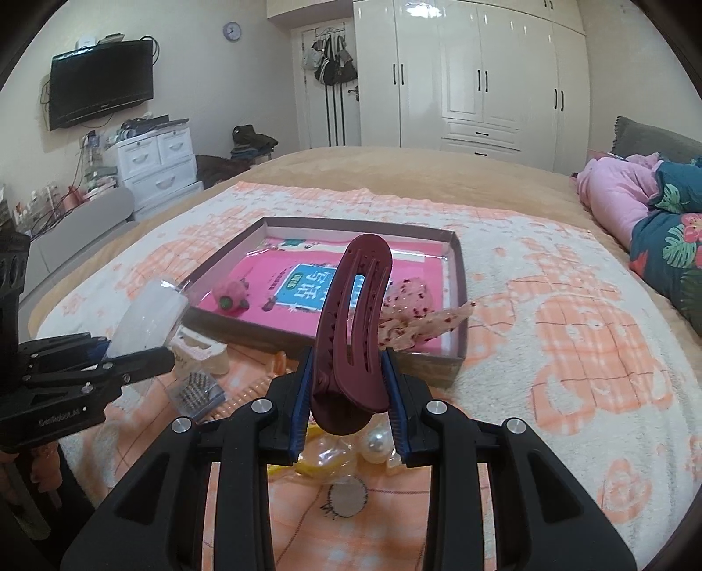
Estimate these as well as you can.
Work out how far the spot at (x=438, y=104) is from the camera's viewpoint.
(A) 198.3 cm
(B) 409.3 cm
(A)
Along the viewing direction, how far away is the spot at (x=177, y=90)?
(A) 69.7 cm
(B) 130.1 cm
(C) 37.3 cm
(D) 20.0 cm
(B)
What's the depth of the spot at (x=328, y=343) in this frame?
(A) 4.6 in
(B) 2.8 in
(A)
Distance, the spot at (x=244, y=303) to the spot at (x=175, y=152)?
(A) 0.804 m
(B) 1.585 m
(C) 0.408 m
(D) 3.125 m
(B)
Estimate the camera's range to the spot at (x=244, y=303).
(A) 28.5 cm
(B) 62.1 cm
(A)
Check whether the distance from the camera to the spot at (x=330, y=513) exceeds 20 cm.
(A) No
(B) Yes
(A)
